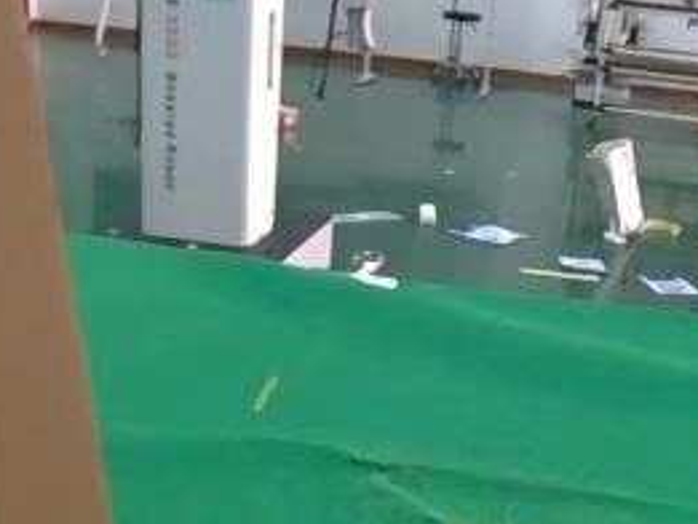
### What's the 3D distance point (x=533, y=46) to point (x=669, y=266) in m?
3.45 m.

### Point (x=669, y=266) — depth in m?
3.63 m.

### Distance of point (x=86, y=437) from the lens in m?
0.36 m.

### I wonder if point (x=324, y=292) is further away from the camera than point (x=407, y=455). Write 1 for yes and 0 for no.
1

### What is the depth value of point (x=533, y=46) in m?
6.80 m.

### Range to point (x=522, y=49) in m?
6.82 m.

